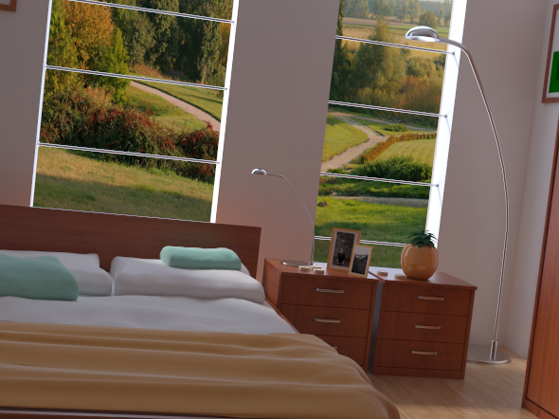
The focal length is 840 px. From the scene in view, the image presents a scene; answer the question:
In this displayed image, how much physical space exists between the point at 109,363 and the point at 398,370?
178 cm

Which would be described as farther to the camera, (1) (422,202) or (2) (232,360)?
(1) (422,202)

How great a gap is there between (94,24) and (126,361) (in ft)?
13.7

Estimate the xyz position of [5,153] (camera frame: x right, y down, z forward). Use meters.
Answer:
(-1.29, -0.27, 3.97)

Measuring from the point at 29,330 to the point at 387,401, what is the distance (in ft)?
3.49

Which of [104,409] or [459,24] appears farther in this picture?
[459,24]

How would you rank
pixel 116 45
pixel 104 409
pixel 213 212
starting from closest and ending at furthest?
pixel 104 409 → pixel 213 212 → pixel 116 45

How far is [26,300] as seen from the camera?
2965 millimetres

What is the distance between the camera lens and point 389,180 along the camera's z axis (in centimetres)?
446

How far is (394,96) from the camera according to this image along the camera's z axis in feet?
20.5

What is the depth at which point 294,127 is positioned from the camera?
425 cm

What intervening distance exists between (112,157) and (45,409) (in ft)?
14.0

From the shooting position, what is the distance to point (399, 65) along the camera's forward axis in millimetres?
6233

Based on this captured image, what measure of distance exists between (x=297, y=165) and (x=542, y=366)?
1.57m

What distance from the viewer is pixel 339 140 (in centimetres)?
629

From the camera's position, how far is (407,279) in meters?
3.76

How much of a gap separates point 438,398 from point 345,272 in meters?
0.68

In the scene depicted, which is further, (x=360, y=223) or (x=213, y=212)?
(x=360, y=223)

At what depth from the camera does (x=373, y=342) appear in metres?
3.73

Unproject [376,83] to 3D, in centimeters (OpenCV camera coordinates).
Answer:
(73, -94, 625)

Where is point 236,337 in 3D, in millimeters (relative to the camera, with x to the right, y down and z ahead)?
(-135, 398, 2637)

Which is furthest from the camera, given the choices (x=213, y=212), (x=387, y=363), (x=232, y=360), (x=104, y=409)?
(x=213, y=212)

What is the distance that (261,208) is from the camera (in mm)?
4249
